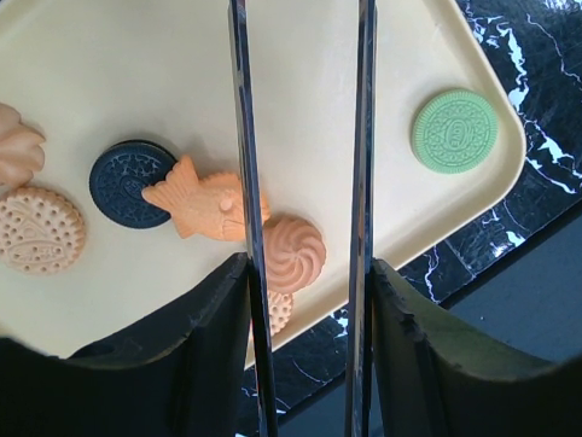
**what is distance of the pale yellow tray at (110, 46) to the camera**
22.4 cm

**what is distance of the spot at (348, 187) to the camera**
25.8 cm

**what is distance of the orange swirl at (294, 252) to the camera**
25.0 cm

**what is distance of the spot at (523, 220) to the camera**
27.3 cm

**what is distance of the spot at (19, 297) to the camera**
27.6 cm

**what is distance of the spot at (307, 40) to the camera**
22.6 cm

